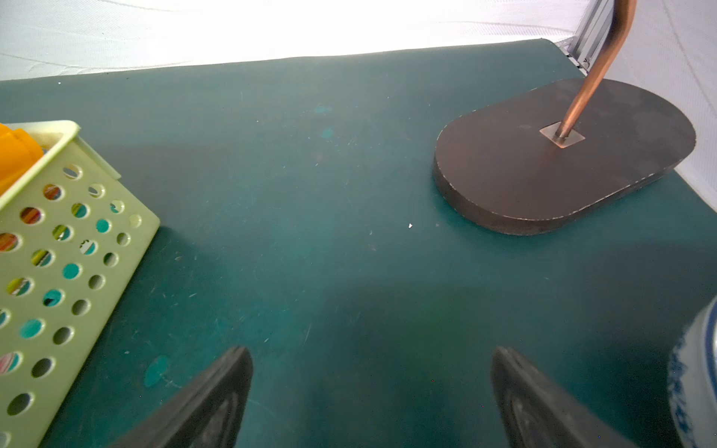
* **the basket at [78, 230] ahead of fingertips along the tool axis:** 6.4 cm.
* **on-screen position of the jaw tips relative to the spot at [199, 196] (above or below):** Below.
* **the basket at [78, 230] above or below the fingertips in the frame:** Above.
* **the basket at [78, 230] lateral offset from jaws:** Left by 17.0 cm.
